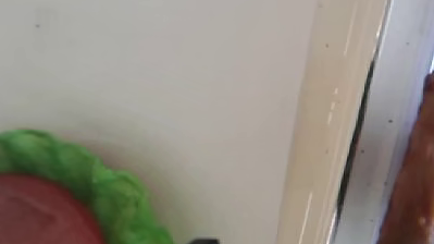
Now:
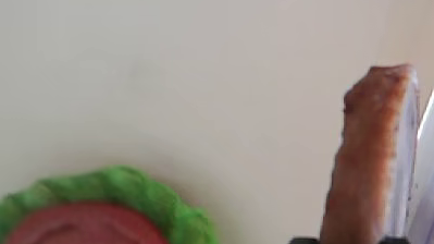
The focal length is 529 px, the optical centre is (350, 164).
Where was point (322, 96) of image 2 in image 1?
[262, 22]
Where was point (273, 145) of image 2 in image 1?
[211, 88]
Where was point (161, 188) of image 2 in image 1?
[76, 149]
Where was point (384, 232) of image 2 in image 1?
moved
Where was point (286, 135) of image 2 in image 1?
[225, 75]
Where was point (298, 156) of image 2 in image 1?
[242, 99]
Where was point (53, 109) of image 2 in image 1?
out of view
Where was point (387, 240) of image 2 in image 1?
on the gripper
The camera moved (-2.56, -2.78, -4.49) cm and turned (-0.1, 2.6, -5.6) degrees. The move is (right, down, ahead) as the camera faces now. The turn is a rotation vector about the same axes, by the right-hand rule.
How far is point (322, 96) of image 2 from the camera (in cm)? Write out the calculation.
In image 1: (262, 22)
Lens distortion: small
Without the rotation = (262, 22) rotated by (0.1, -2.6, 5.6) degrees = (252, 11)
Disparity in y = 11 - 96 = -85 px
Pixels from centre = 11 - 164 = -153 px
Depth = (focal length * move down - pixels from centre * move ahead) / disparity = (529 * (-2.78) - (-153) * (-4.49)) / (-85) = (-1470.62 - 686.97) / (-85) = -2157.59 / (-85) = 25.4 cm
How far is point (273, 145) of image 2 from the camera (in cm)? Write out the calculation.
In image 1: (211, 88)
Lens distortion: small
Without the rotation = (211, 88) rotated by (0.1, -2.6, 5.6) degrees = (193, 72)
Disparity in x = 193 - 273 = -80 px
Pixels from centre = 193 - 350 = -157 px
Depth = (focal length * move right - pixels from centre * move ahead) / disparity = (529 * (-2.56) - (-157) * (-4.49)) / (-80) = (-1354.24 - 704.93) / (-80) = -2059.17 / (-80) = 25.7 cm
